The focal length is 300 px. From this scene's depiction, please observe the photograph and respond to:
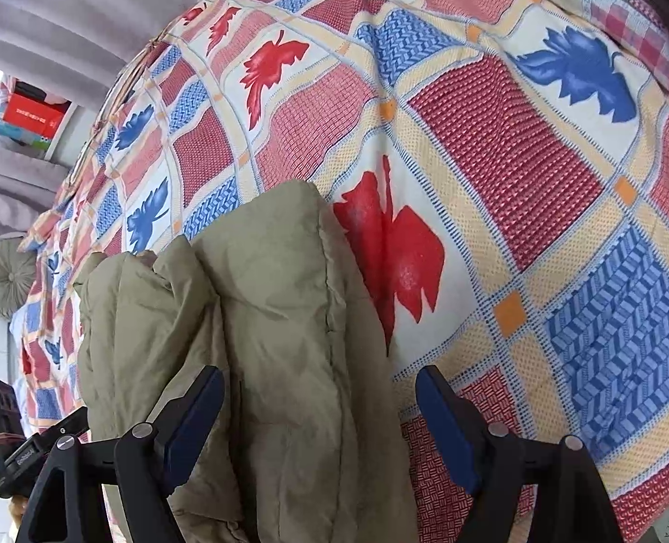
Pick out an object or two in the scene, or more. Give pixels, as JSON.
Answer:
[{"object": "bedspread", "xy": [566, 206]}, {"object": "round grey cushion", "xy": [9, 278]}, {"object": "red box", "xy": [35, 115]}]

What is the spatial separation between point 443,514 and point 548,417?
87 millimetres

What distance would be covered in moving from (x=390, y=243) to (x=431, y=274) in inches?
1.31

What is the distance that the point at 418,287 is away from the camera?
17.0 centimetres

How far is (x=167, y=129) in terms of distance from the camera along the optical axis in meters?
0.426

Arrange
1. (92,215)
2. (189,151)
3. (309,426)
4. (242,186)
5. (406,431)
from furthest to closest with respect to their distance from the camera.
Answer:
(92,215)
(189,151)
(242,186)
(406,431)
(309,426)

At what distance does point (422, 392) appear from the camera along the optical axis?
0.102 m

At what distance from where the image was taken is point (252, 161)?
0.293 meters

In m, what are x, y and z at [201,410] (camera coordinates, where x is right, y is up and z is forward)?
(-0.045, -0.046, 0.084)

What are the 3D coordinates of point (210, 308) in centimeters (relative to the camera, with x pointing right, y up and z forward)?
(-6.8, -2.0, 15.2)

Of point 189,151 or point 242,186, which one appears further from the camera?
point 189,151

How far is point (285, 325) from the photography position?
13.0cm

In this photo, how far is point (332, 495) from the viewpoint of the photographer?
94mm

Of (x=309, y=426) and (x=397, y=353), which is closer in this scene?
(x=309, y=426)

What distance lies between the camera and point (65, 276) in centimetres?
55.7

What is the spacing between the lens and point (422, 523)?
0.129 meters

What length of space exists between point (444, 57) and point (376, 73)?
0.199ft

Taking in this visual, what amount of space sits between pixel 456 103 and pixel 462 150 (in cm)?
4.0
